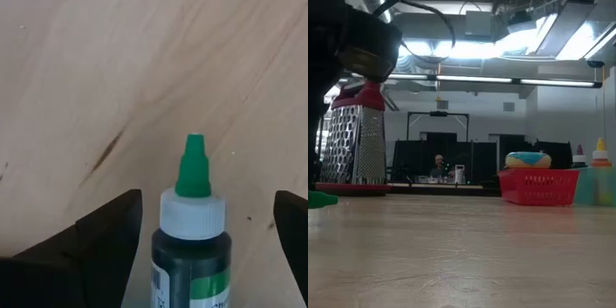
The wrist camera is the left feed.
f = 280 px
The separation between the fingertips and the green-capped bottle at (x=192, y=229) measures 1.4 centimeters.
